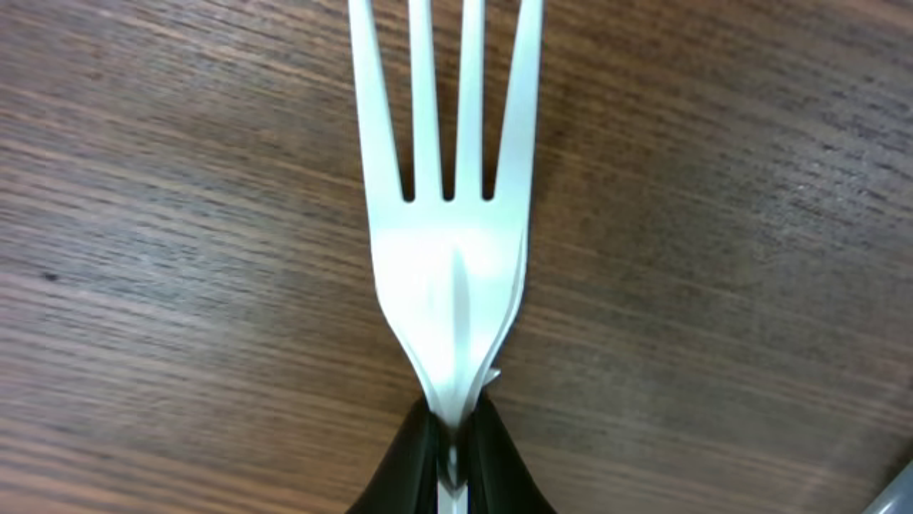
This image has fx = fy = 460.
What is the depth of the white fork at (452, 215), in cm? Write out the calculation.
True size ≈ 2.8 cm
Endpoints: (368, 215), (528, 215)
Size in the image = 528 − 368 = 160 px
Depth = focal length × true size / size in the image = 460 × 2.8 / 160 = 8.1 cm
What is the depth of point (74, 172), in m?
0.079
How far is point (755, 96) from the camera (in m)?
0.075
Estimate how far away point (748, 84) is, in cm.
7.4
